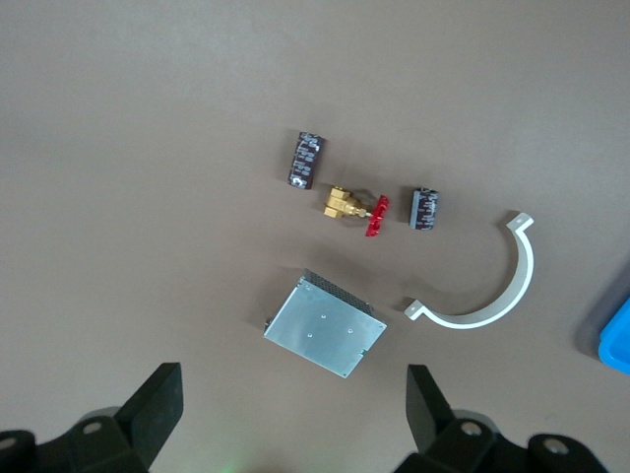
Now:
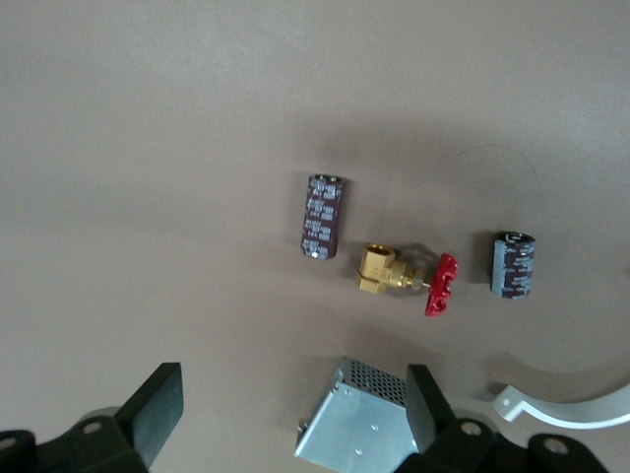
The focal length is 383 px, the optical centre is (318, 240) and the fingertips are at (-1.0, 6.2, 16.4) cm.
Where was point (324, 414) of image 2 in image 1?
[288, 303]
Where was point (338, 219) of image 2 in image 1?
[315, 163]
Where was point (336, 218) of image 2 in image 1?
[315, 162]
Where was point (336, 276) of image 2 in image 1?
[307, 206]
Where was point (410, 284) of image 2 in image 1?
[358, 213]
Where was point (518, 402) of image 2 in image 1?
[420, 307]
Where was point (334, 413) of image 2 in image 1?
[295, 303]
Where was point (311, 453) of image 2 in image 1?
[274, 334]
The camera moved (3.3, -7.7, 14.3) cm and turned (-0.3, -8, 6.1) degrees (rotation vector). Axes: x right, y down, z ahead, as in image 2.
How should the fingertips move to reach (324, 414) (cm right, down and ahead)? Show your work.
Same point in image 1: (288, 303)
Lens distortion: small
Corrected for the turn = (288, 303) rotated by (0.3, 8, -6.1) degrees = (348, 301)
Disparity in y = 301 − 414 = -113 px
Pixels from centre = 301 − 240 = 61 px
Depth = (focal length × move down − pixels from centre × move ahead) ÷ disparity = (383 × (-7.7) − 61 × 14.3) ÷ (-113) = (-2949.1 − 872.3) ÷ (-113) = -3821.4 ÷ (-113) = 33.8 cm
Right of the camera = (x − centre x) × depth ÷ focal length = (324 − 318) × 33.8 ÷ 383 = 0.5 cm
Down from the camera = (y − centre y) × depth ÷ focal length = (414 − 240) × 33.8 ÷ 383 = 15.4 cm
Offset = (right, down, depth) − fingertips = (0.5, 15.4, 33.8) − (-1.0, 6.2, 16.4) = (1.5, 9.2, 17.4) cm
Would closing now pinch that exact spot? no
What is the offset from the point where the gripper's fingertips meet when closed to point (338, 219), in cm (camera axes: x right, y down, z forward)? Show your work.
Same point in image 1: (315, 163)
Lens distortion: small
Corrected for the turn = (315, 163) rotated by (0.3, 8, -6.1) degrees = (360, 158)
Disparity in y = 158 − 219 = -61 px
Pixels from centre = 158 − 240 = -82 px
Depth = (focal length × move down − pixels from centre × move ahead) ÷ disparity = (383 × (-7.7) − (-82) × 14.3) ÷ (-61) = (-2949.1 − (-1172.6)) ÷ (-61) = -1776.5 ÷ (-61) = 29.1 cm
Right of the camera = (x − centre x) × depth ÷ focal length = (338 − 318) × 29.1 ÷ 383 = 1.5 cm
Down from the camera = (y − centre y) × depth ÷ focal length = (219 − 240) × 29.1 ÷ 383 = -1.6 cm
Offset = (right, down, depth) − fingertips = (1.5, -1.6, 29.1) − (-1.0, 6.2, 16.4) = (2.5, -7.8, 12.7) cm
Would closing now pinch that exact spot? no
